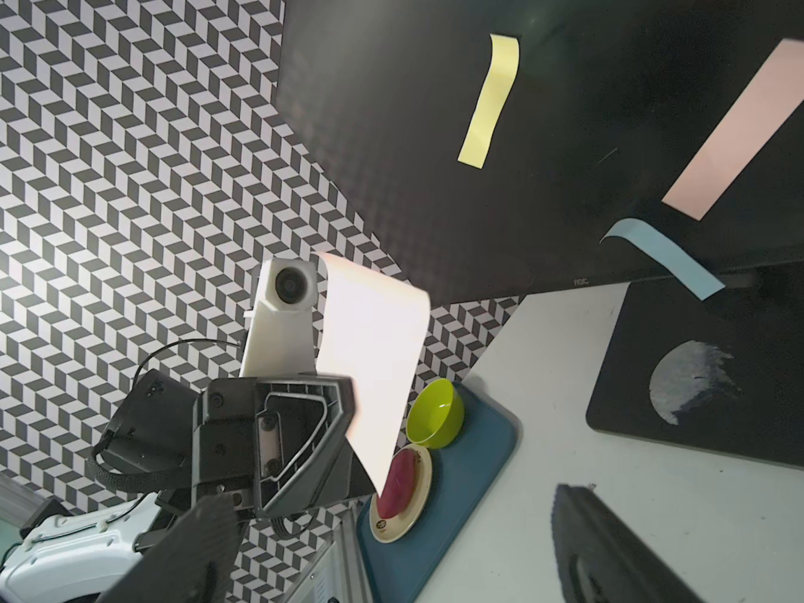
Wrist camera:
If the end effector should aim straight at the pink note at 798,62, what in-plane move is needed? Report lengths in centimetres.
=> Depth aside, aligning with the pink note at 798,62 needs a move of 16.1 cm right and 8.8 cm up.
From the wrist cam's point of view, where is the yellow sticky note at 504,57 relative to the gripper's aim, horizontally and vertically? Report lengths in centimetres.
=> Pointing the fingers straight at the yellow sticky note at 504,57 calls for a shift of 8.0 cm right and 9.0 cm up.
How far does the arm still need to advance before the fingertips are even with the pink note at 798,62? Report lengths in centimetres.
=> The remaining forward travel before the fingers are even with the pink note at 798,62 is 10.6 cm.
